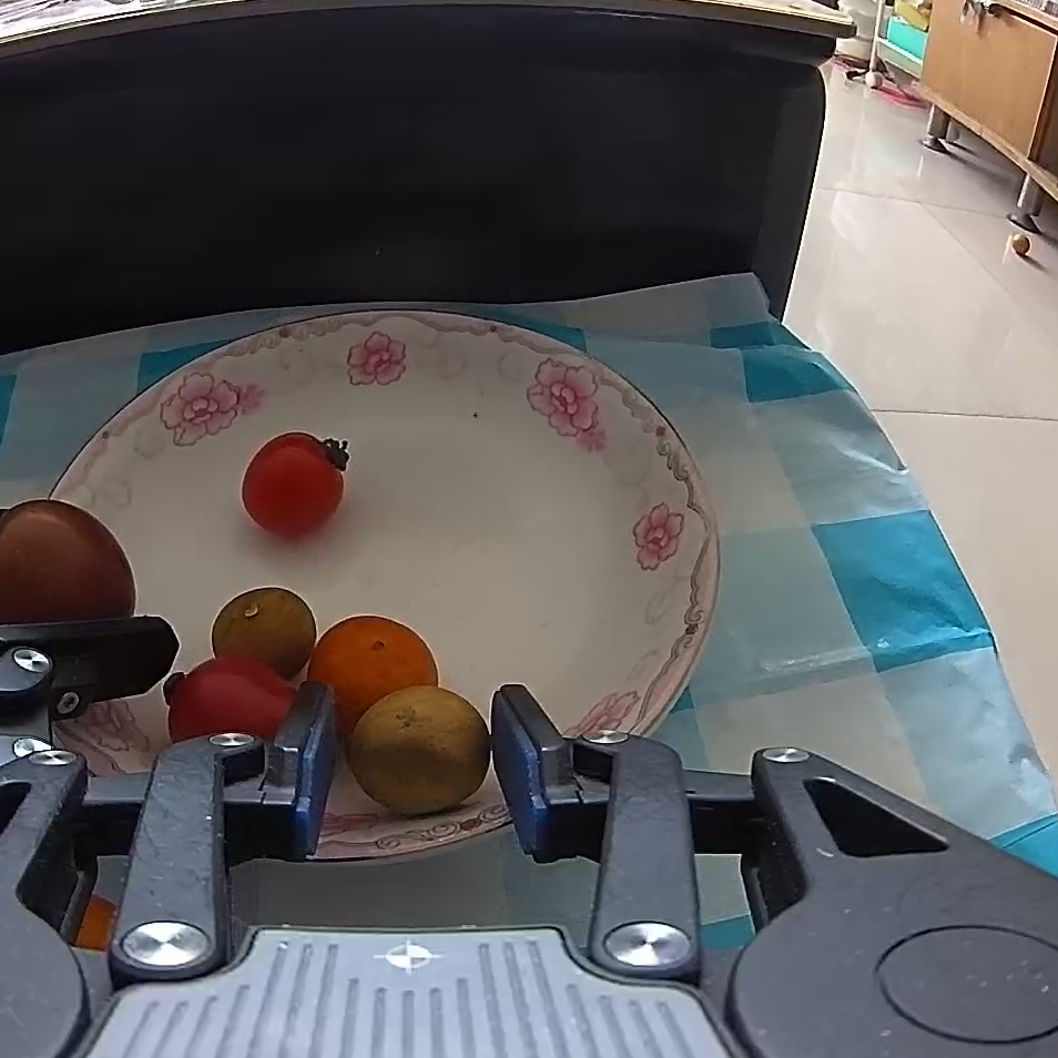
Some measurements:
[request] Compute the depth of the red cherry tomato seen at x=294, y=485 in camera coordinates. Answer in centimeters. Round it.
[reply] It's roughly 23 cm from the lens.
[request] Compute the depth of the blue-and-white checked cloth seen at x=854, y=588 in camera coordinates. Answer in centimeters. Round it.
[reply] It's roughly 22 cm from the lens.
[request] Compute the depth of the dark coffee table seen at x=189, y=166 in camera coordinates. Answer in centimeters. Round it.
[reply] It's roughly 27 cm from the lens.
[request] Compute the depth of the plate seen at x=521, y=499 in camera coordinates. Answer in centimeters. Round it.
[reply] It's roughly 24 cm from the lens.
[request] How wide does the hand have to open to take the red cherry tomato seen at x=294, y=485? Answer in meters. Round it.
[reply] Around 0.03 m, I'd say.
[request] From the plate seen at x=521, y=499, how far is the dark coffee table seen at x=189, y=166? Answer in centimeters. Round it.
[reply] Best guess: 17 cm.
